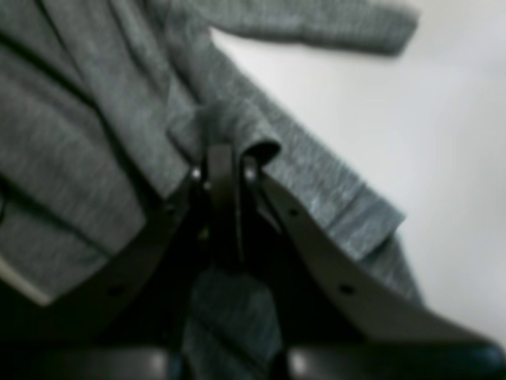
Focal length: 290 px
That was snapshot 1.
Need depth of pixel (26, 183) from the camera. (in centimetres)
Pixel (26, 183) sits about 17.4 centimeters away.

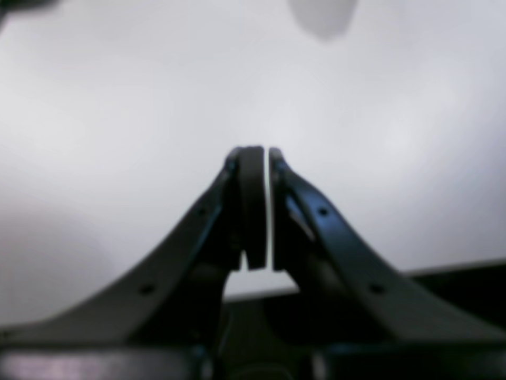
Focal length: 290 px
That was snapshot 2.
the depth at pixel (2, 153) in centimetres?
Somewhere near 21.2 centimeters.

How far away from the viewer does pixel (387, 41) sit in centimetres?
The camera is 33.9 centimeters from pixel (387, 41).

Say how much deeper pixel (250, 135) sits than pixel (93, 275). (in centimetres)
Pixel (250, 135) is farther by 6.4 centimeters.

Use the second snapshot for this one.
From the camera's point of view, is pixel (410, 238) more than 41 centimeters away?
no

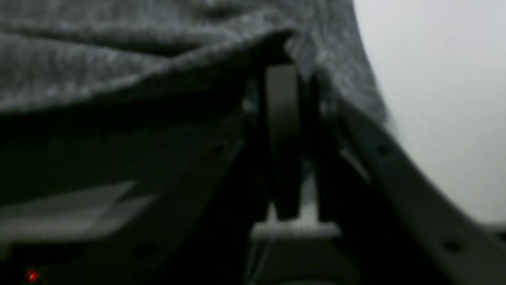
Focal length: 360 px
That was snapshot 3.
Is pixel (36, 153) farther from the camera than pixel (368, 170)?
yes

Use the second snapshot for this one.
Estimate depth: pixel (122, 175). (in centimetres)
Approximately 22.1 centimeters.

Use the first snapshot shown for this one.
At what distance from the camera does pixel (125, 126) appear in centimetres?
Estimated at 18.2 centimeters.

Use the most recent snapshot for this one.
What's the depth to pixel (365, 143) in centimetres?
Roughly 8.1 centimeters.

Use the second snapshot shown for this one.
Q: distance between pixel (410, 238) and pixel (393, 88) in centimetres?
The distance is about 16.9 centimeters.

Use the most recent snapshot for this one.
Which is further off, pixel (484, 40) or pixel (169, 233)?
Pixel (484, 40), I'd say.

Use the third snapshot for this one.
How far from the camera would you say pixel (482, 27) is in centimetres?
Roughly 14.2 centimeters from the viewpoint.

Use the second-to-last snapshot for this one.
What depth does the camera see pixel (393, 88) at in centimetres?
That's 31.2 centimeters.

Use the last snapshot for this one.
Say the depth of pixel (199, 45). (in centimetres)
Close to 13.4 centimeters.

